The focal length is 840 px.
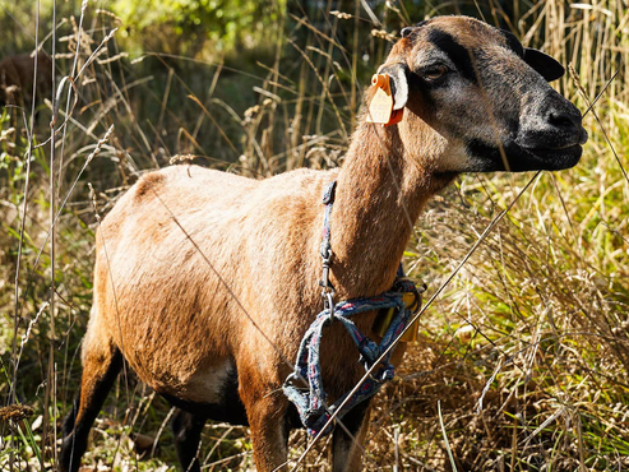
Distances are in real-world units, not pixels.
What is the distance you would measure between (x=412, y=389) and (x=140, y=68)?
6.05 m

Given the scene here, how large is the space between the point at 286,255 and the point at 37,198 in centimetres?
315

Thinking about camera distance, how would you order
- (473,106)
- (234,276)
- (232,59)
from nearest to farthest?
1. (473,106)
2. (234,276)
3. (232,59)

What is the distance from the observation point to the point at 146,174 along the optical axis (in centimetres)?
338

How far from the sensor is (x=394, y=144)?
230 cm

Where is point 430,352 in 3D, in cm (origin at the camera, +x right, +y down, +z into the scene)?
(48, 48, 348)

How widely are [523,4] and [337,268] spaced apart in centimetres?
602

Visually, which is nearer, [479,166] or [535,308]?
[479,166]

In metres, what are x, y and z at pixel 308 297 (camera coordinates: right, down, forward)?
(-0.02, 0.17, 2.35)

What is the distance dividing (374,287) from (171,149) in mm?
4163

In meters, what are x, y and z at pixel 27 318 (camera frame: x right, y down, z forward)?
(-1.57, 0.45, 4.60)

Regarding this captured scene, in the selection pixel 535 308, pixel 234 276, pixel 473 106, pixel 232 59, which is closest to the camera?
pixel 473 106

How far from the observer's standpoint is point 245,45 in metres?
11.1

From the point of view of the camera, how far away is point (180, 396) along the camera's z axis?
282 centimetres

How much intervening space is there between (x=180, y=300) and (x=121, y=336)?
1.02 feet

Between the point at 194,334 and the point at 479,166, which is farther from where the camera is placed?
the point at 194,334

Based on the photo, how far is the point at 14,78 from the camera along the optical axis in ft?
24.5

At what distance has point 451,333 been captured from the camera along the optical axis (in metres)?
3.54

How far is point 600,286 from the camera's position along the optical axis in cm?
360

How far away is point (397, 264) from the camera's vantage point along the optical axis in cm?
239

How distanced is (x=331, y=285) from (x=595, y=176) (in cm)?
231

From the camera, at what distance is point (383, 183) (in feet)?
7.59

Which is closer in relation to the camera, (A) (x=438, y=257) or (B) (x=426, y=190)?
(B) (x=426, y=190)
